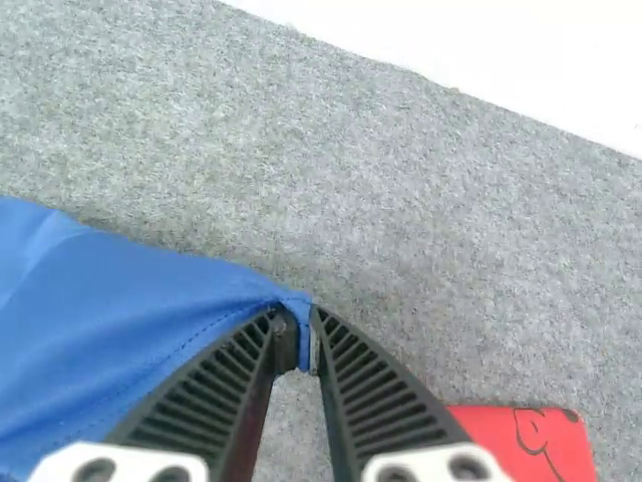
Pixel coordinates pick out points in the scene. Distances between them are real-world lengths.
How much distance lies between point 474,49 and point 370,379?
0.321 metres

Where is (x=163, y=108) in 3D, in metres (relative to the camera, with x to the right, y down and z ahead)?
(-0.106, -0.084, 0.288)

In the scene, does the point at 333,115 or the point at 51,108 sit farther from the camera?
the point at 333,115

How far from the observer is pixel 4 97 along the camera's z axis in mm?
262

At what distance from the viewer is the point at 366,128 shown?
32.9cm

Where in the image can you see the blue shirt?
[109,331]

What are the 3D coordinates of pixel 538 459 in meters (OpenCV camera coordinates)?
(0.113, 0.118, 0.246)

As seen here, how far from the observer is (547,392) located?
0.944ft

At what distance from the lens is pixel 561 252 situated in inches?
13.25

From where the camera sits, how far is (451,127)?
0.353 metres

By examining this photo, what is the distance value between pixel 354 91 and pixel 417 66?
6.6cm

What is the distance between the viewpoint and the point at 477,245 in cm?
31.7

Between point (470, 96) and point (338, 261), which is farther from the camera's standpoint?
point (470, 96)

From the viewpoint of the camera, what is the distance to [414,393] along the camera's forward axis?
93 mm

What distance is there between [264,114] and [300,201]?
0.068 meters

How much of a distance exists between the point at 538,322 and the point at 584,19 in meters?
0.212

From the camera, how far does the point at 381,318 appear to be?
27.4cm

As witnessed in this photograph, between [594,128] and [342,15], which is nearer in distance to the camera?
[342,15]
